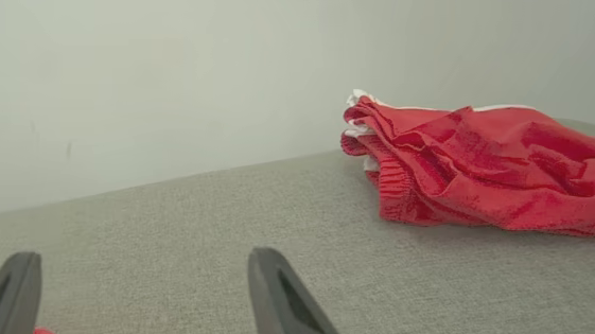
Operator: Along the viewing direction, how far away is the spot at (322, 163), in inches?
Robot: 18.1 inches.
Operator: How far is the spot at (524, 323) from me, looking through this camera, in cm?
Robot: 26.1 centimetres.
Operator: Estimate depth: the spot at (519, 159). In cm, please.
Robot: 31.6 centimetres.
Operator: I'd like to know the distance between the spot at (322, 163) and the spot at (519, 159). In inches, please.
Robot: 6.8 inches.
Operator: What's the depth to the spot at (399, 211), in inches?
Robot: 13.1 inches.
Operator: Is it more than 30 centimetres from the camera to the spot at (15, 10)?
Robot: Yes.
